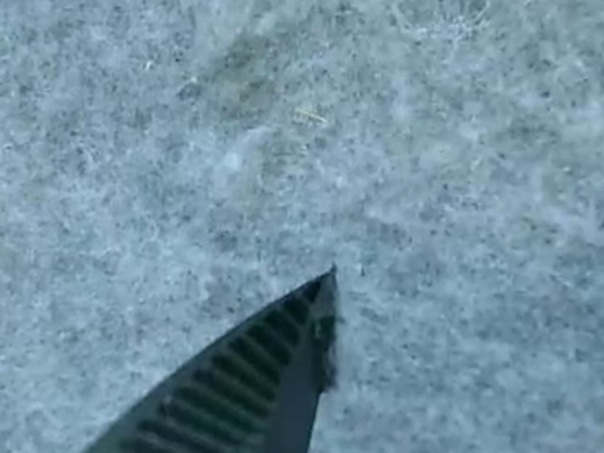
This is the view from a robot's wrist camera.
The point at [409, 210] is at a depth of 13.3 centimetres.
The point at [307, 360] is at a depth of 11.8 centimetres.
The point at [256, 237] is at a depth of 14.4 centimetres.
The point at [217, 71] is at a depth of 14.6 centimetres.
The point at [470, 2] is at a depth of 12.8 centimetres.
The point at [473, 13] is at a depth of 12.7 centimetres.
